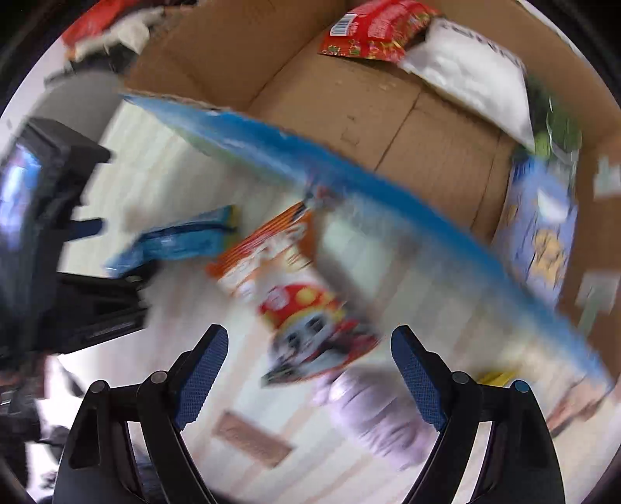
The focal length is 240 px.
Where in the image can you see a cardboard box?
(349, 104)

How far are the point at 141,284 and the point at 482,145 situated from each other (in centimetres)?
28.5

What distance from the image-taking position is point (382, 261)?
0.461 feet

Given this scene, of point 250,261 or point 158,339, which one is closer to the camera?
point 250,261

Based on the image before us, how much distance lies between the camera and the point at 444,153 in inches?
5.25

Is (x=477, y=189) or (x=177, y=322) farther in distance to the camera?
(x=177, y=322)

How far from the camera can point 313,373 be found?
12.9 cm

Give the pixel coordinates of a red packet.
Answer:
[372,28]

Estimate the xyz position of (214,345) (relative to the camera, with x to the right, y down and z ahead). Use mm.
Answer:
(-38, 33, 87)

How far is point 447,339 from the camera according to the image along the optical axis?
13.6 centimetres

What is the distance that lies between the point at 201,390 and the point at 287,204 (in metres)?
0.114

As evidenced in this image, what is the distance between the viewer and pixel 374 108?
13.8 cm

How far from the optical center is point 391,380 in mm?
140

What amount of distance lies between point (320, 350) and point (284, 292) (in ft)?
0.127

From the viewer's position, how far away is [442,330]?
0.137 metres

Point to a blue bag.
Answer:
(539,229)

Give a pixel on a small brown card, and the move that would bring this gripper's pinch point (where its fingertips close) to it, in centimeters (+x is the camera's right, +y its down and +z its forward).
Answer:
(252, 438), offset (-4.7, 10.7, 2.4)

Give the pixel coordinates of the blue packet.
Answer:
(179, 240)

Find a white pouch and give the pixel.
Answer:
(473,73)

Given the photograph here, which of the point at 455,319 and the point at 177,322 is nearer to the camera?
the point at 455,319

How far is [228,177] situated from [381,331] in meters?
0.143

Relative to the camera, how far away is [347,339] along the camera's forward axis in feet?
0.418

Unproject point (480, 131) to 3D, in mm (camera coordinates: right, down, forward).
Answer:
(133, -102, 129)
